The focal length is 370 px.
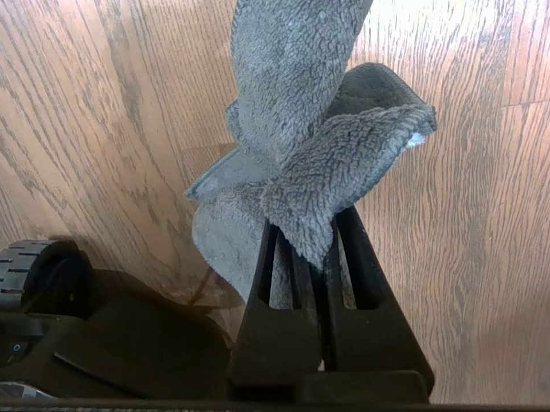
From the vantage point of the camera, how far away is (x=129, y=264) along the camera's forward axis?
54.4 centimetres

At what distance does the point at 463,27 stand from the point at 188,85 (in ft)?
0.978

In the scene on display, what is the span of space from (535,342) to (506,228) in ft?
0.817

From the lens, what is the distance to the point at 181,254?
0.529 meters

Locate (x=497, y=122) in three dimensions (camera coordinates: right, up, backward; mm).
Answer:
(252, 95, -421)

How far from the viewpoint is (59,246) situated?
487 mm

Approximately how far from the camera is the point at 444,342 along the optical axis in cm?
57.6

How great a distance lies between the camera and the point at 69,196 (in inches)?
19.67

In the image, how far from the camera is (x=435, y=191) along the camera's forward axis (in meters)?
0.459

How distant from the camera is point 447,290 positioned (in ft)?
1.738

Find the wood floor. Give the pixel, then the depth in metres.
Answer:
(513, 228), 0.486 metres

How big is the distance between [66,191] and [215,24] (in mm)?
294

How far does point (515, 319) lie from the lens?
0.563m

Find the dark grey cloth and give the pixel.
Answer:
(300, 114)

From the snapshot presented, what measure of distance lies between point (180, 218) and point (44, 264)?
0.172 meters

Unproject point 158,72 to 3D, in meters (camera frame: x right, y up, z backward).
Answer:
(-0.132, 0.149, -0.421)

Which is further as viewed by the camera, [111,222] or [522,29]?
[111,222]
